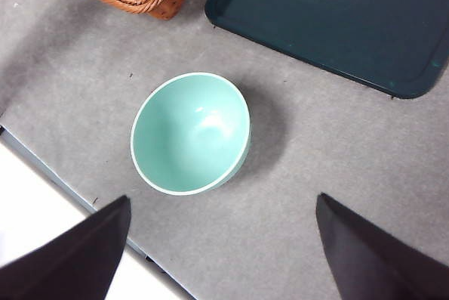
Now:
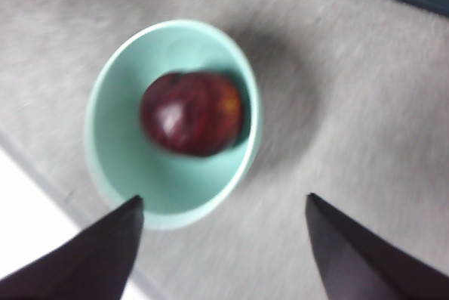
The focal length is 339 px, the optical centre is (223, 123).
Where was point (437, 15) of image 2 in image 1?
[353, 81]
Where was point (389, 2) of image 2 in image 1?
[326, 73]
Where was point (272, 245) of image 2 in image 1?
[253, 226]
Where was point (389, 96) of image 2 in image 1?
[327, 126]
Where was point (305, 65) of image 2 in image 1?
[277, 107]
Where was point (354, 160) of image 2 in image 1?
[307, 166]
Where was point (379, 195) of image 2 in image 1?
[324, 187]
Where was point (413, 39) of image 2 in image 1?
[340, 94]
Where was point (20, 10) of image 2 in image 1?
[65, 66]
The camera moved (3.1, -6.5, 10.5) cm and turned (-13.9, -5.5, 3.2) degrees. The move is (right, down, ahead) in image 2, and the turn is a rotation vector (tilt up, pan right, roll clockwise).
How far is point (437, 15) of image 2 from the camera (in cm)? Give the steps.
Match in image 1: (353, 81)
Lens distortion: small
With the camera's turn undone = (353, 81) rotated by (13.9, 5.5, -3.2) degrees = (397, -20)
Shift in x = 397 - 437 = -40 px
Pixels from centre = 397 - 223 = 174 px
Depth = (focal length · move right - pixels from centre · move ahead) / shift = (339 · 3.1 - 174 · 10.5) / (-40) = (1050.9 - 1827) / (-40) = -776.1 / (-40) = 19.4 cm
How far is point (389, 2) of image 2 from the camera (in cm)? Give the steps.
Match in image 1: (326, 73)
Lens distortion: small
With the camera's turn undone = (326, 73) rotated by (13.9, 5.5, -3.2) degrees = (366, -27)
Shift in y = -27 - 2 = -29 px
Pixels from centre = -27 - 123 = -150 px
Depth = (focal length · move down - pixels from centre · move ahead) / shift = (339 · (-6.5) - (-150) · 10.5) / (-29) = (-2203.5 - (-1575)) / (-29) = -628.5 / (-29) = 21.7 cm
